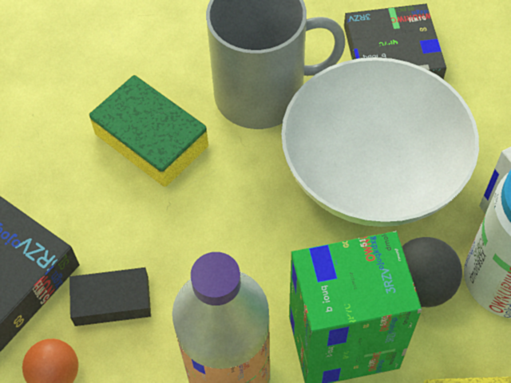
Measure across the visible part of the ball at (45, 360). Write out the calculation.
Physical span ≈ 4.0 cm
Edge pixels: (23, 360), (77, 360)
Span in pixels = 77 - 23 = 54 px
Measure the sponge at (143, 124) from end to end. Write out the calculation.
Physical span ≈ 9.7 cm
Edge pixels: (107, 97), (192, 161)
Span in pixels = sqrt((192 - 107)^2 + (161 - 97)^2) = 106 px
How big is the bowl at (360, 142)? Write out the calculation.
Physical span ≈ 16.4 cm
Edge pixels: (283, 142), (478, 142)
Span in pixels = 478 - 283 = 195 px
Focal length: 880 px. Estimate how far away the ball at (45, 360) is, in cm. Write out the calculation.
Distance = focal length * physical span / span in pixels = 880 * 4.0 / 54 = 65.2 cm
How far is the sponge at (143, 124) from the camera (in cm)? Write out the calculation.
Distance = focal length * physical span / span in pixels = 880 * 9.7 / 106 = 80.5 cm
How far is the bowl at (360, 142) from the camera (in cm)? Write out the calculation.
Distance = focal length * physical span / span in pixels = 880 * 16.4 / 195 = 74.0 cm
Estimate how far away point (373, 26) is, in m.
0.85
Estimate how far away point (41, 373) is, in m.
0.66
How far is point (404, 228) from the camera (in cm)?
76.0
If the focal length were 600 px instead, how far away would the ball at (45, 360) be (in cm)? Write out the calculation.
Distance = focal length * physical span / span in pixels = 600 * 4.0 / 54 = 44.4 cm
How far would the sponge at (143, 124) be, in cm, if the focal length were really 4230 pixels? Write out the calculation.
Distance = focal length * physical span / span in pixels = 4230 * 9.7 / 106 = 387.1 cm
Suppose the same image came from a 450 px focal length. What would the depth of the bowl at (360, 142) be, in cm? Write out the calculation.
Distance = focal length * physical span / span in pixels = 450 * 16.4 / 195 = 37.8 cm
